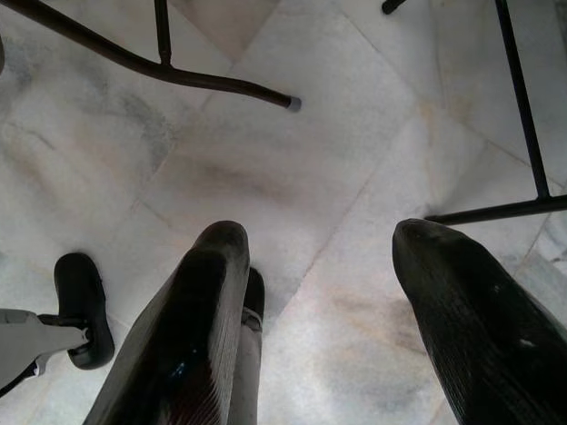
Please verify whether the lens is less than 0.3 m from the point at column 300, row 394. Yes or no?
no

For this image, determine the depth of the black table legs seen at column 176, row 74. Report lengths in m. No need to be exact. Digits only.
0.52

